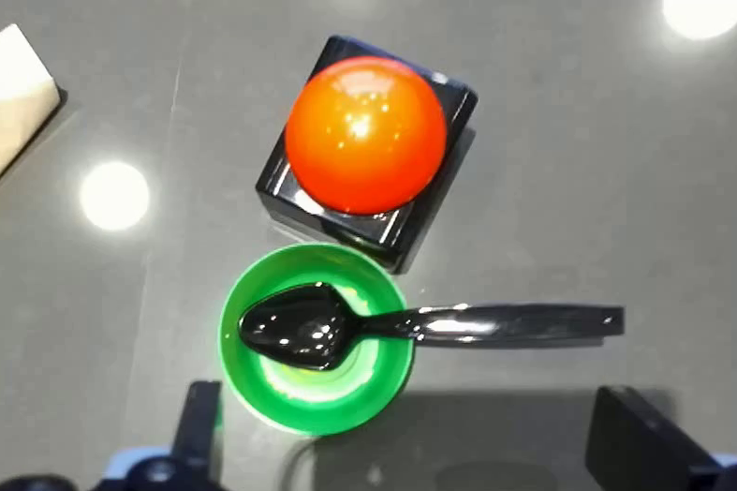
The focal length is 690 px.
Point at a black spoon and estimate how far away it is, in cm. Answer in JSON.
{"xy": [507, 323], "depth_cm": 42.0}
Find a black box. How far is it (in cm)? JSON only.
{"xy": [375, 230], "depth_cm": 40.3}
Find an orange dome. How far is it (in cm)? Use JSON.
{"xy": [366, 137], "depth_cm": 36.1}
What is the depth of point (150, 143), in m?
0.489
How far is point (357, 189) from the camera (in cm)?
37.6
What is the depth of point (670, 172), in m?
0.453
